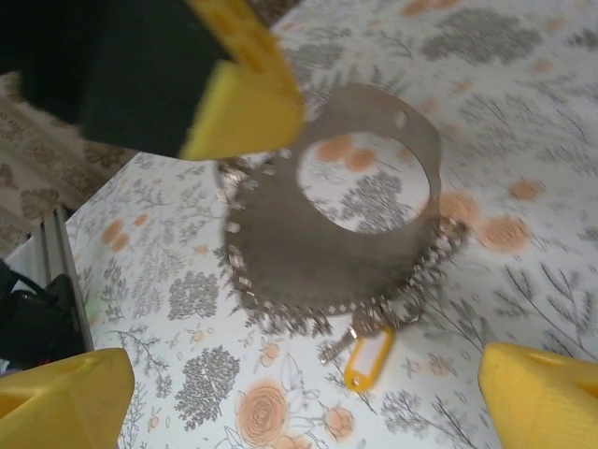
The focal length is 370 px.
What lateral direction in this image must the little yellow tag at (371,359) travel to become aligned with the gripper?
left
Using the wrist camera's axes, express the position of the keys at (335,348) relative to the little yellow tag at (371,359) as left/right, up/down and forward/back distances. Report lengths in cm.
2.2 left; 0.2 up; 1.6 forward
